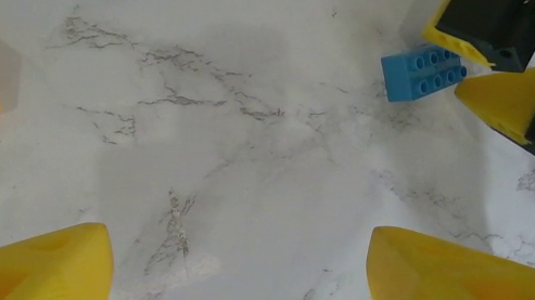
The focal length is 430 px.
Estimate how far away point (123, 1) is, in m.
0.196
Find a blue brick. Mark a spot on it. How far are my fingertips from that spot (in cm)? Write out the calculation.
Where the fingertips would meet: pixel (240, 247), depth ~ 9.5 cm
Blue brick: pixel (420, 74), depth ~ 28.3 cm
Forward = object depth - fingertip depth = 28.3 - 9.5 = 18.8 cm
Right of the fingertips ~ 12.2 cm
Down from the fingertips ~ -5.7 cm
Total distance = sqrt(forward**2 + right**2 + down**2) = sqrt(18.8**2 + 12.2**2 + (-5.7)**2) = 23.1 cm
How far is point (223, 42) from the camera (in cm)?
22.5
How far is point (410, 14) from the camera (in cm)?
30.8
